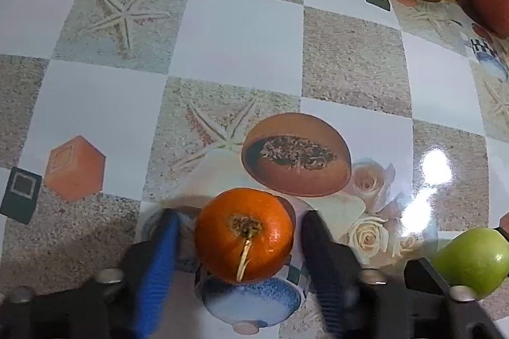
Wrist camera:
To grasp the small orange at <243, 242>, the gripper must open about 0.035 metres.
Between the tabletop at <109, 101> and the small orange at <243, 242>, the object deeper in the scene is the tabletop.
